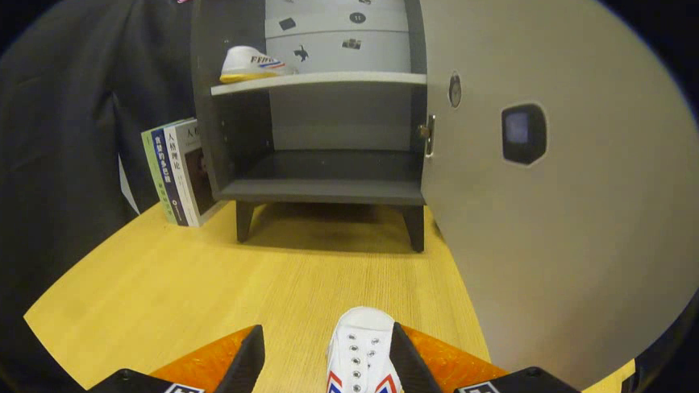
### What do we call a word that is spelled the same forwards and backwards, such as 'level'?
It is called a palindrome.

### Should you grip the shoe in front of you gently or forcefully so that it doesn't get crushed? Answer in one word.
Gently

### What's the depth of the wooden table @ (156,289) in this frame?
31.3 cm.

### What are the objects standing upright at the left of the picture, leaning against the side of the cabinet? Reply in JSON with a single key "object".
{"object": "books"}

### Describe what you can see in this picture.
A small grey cabinet with its door open stands on a light wooden table, with a white shoe on its shelf, some books leaning beside it, and another white shoe in front between orange gripper fingers.

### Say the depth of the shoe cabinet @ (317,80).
33.0 cm.

